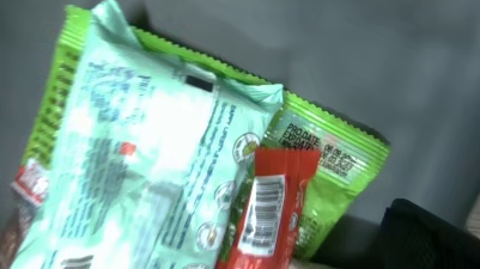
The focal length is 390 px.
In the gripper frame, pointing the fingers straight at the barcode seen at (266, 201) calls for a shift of 30 millimeters right and 35 millimeters down.
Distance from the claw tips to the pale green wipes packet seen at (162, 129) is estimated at 51 millimeters.
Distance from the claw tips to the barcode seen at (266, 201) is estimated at 64 millimeters.
